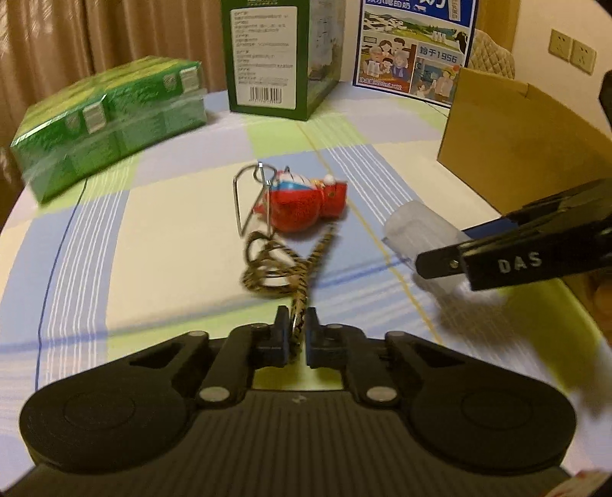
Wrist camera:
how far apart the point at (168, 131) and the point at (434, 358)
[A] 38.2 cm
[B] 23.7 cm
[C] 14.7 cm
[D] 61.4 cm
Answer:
A
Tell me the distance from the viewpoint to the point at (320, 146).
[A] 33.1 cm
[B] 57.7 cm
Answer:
A
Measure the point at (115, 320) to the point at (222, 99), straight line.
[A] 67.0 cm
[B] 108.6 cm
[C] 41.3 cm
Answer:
C
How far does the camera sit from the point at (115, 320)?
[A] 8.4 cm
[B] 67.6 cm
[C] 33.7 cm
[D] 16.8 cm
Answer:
D
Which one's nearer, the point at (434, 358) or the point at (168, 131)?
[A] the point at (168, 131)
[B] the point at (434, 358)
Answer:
B
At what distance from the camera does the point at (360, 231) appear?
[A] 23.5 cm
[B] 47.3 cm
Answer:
A
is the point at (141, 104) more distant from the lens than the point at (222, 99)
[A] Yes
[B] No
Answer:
B
